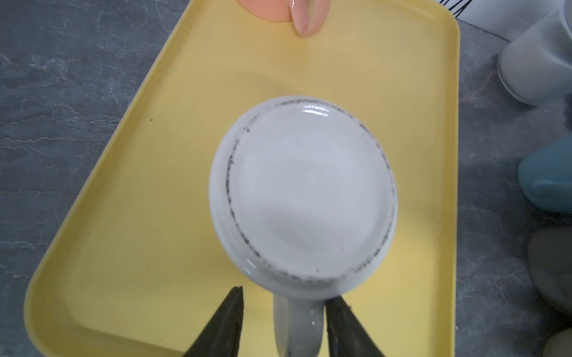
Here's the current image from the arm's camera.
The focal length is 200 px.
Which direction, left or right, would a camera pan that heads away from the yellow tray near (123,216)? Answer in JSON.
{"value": "right"}

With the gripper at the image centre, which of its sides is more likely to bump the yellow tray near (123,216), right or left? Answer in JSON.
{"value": "left"}

